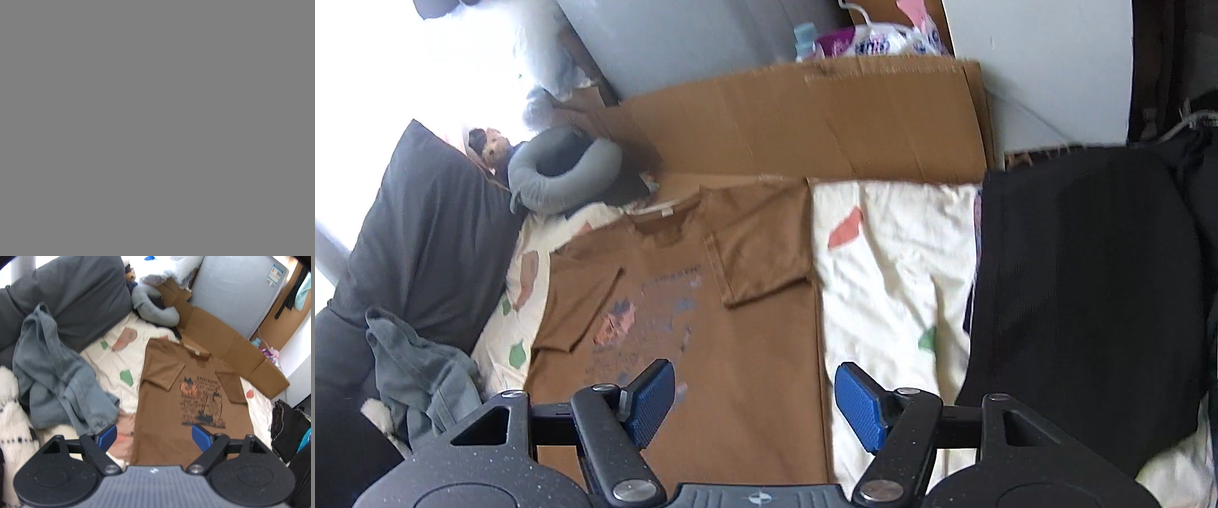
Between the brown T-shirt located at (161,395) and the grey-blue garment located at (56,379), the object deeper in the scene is the brown T-shirt.
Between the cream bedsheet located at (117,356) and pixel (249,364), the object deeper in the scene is pixel (249,364).
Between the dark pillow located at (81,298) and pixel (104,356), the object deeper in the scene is pixel (104,356).
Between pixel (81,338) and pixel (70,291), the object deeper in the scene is pixel (81,338).
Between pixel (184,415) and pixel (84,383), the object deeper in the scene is pixel (184,415).
